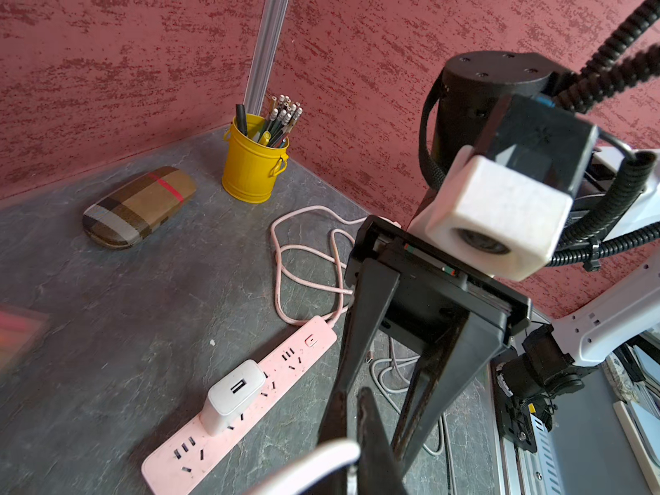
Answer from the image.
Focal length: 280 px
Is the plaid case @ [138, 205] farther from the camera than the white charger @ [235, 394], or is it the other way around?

The plaid case is farther.

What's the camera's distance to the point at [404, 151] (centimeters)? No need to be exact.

Close to 67 cm.

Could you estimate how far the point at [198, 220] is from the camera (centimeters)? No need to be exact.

Estimated at 46 cm.

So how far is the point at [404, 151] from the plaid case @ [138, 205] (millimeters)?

About 545 mm.

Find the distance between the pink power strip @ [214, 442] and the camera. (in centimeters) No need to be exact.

27 cm or so.

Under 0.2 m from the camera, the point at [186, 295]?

nope

